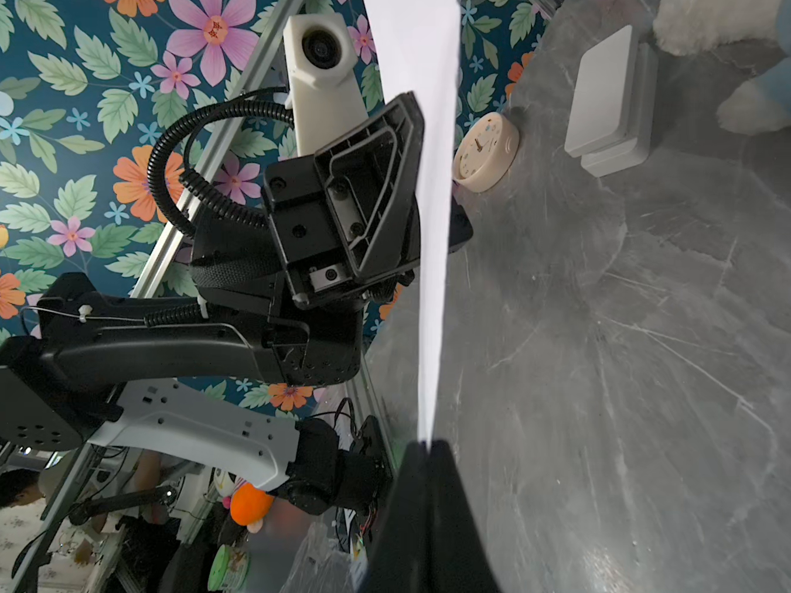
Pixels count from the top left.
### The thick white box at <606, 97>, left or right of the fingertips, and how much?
right 20.0 centimetres

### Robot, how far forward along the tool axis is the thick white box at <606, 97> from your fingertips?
about 38.1 centimetres

